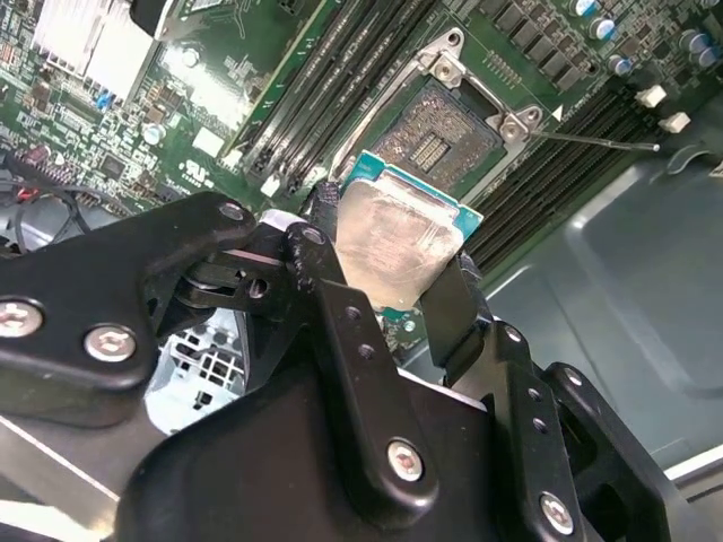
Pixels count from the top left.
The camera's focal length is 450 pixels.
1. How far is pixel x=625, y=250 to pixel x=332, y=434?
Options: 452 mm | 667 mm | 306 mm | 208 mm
208 mm
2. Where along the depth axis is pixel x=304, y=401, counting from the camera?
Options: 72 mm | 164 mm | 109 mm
72 mm
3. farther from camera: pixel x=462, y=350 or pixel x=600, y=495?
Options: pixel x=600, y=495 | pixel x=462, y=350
pixel x=462, y=350
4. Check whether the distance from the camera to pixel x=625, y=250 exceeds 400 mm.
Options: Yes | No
No
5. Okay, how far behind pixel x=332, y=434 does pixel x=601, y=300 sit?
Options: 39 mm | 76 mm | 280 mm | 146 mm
146 mm
